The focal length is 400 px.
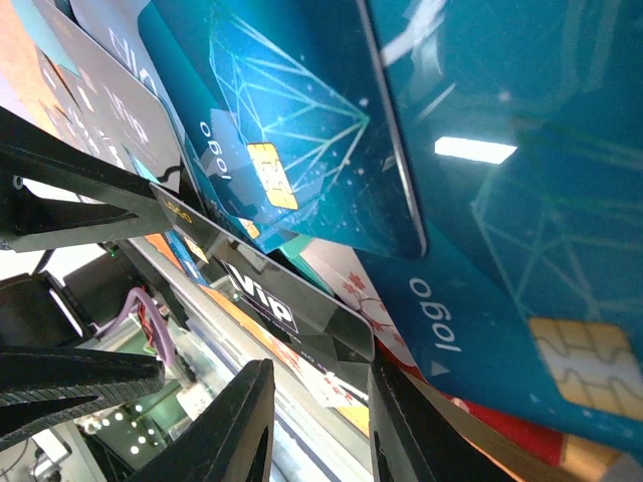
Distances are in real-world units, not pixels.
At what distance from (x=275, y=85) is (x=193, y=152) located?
1.86 inches

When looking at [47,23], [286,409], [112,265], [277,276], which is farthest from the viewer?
[112,265]

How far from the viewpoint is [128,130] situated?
13.7 cm

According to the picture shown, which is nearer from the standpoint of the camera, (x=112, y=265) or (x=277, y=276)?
(x=277, y=276)

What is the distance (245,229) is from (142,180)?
0.05 metres

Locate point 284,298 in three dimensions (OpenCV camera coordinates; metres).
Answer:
(-0.009, 0.017, 0.111)

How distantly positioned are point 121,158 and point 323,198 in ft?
0.51

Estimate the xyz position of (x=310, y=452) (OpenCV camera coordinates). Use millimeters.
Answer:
(-5, 135, 247)

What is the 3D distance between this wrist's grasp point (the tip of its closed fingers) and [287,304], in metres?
0.03

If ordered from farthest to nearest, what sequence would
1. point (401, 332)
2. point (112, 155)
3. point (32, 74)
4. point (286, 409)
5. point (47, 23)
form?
point (32, 74), point (286, 409), point (112, 155), point (47, 23), point (401, 332)

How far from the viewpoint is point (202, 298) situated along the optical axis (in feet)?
0.84

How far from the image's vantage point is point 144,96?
101 mm

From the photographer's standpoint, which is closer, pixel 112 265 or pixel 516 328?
pixel 516 328

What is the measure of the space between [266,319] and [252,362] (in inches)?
2.13

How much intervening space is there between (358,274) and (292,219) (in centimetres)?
1.6

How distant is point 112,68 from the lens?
4.37 inches

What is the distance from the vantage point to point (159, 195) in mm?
126

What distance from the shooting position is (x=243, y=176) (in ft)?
0.26

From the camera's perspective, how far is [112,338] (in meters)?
0.40

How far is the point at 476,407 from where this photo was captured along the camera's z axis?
0.241 ft

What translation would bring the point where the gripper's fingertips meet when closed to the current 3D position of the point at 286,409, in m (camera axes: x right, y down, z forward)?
(-0.019, 0.067, 0.136)

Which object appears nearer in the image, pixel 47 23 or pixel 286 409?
pixel 47 23

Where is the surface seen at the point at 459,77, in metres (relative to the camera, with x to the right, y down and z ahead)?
(0.013, -0.015, 0.037)

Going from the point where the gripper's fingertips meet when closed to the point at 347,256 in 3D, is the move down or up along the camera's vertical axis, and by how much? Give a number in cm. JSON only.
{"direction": "up", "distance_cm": 3.0}

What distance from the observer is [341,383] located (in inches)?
5.01

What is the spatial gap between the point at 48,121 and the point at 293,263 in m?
0.39

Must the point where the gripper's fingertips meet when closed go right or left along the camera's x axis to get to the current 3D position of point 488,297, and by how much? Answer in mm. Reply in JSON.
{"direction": "right", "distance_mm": 22}
